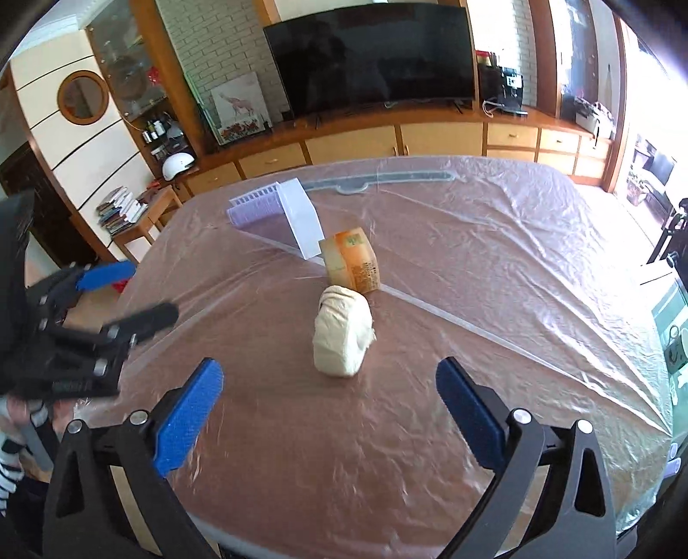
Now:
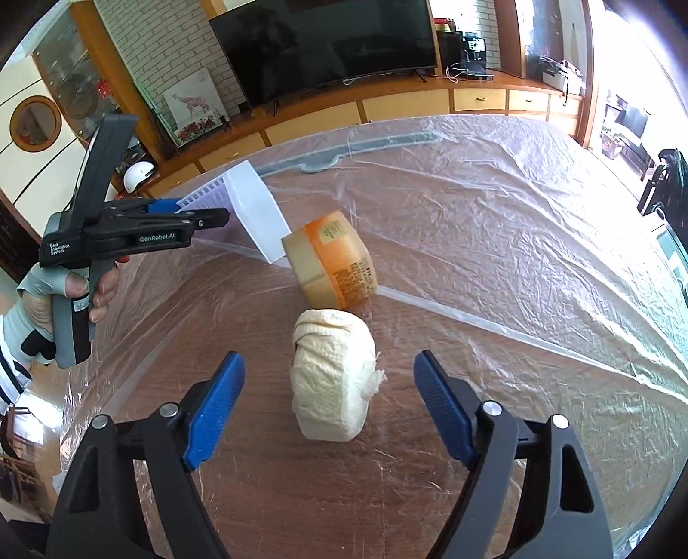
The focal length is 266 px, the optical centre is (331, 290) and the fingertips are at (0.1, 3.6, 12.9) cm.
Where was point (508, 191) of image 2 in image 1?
[496, 226]
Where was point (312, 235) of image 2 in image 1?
[339, 241]
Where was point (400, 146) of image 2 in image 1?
[418, 181]
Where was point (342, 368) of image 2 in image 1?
[348, 318]
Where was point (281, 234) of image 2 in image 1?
[318, 238]
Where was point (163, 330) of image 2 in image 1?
[209, 299]
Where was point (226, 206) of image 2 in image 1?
[273, 210]
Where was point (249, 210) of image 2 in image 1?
[295, 216]
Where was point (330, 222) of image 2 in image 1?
[353, 234]
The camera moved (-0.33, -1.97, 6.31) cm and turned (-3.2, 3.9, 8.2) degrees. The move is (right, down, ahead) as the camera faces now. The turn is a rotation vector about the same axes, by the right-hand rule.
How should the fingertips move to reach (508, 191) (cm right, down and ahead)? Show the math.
In image 1: (496, 226)
Lens distortion: too large to triangulate
Depth by eye ≈ 17.3 cm
Right of the camera ≈ 14.6 cm
Down from the camera ≈ -8.2 cm
From the fingertips = (right, down, depth) − fingertips = (14.6, -8.2, 17.3) − (0.1, 3.6, 12.9) = (14.5, -11.8, 4.4) cm
Between the fingers? no
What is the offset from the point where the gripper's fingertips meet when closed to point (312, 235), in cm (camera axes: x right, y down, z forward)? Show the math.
In image 1: (339, 241)
Lens distortion: small
Corrected for the turn = (339, 241) rotated by (3.2, -3.9, -8.2) degrees = (313, 226)
Parallax in y = 226 − 235 = -9 px, too small to triangulate
Depth by eye ≈ 13.5 cm
Right of the camera = (x − centre x) × depth ÷ focal length = (312 − 331) × 13.5 ÷ 266 = -1.0 cm
Down from the camera = (y − centre y) × depth ÷ focal length = (235 − 290) × 13.5 ÷ 266 = -2.8 cm
From the fingertips = (right, down, depth) − fingertips = (-1.0, -2.8, 13.5) − (0.1, 3.6, 12.9) = (-1.1, -6.4, 0.6) cm
Between the fingers? no
